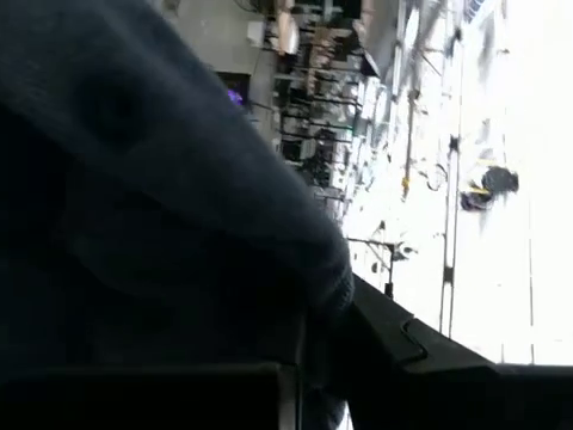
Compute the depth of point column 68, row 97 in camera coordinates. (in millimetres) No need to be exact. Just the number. 69
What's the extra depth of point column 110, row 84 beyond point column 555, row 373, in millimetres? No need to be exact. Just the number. 34
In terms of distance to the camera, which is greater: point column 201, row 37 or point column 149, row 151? point column 201, row 37
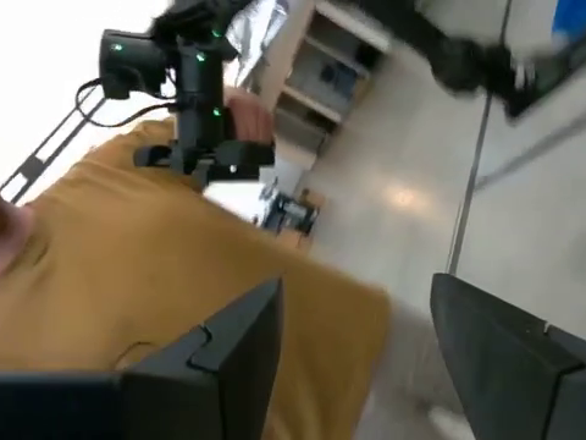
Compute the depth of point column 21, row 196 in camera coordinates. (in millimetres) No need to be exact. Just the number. 2336
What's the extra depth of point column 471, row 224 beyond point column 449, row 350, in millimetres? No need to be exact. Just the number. 2160
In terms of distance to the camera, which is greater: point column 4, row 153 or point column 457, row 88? point column 4, row 153
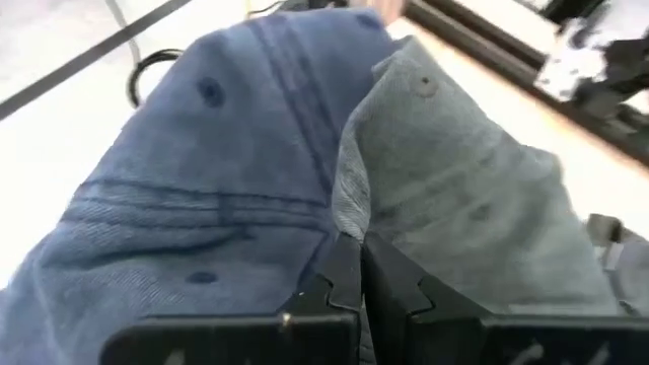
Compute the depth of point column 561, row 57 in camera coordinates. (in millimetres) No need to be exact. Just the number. 494
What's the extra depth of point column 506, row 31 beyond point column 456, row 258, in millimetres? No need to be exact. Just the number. 388
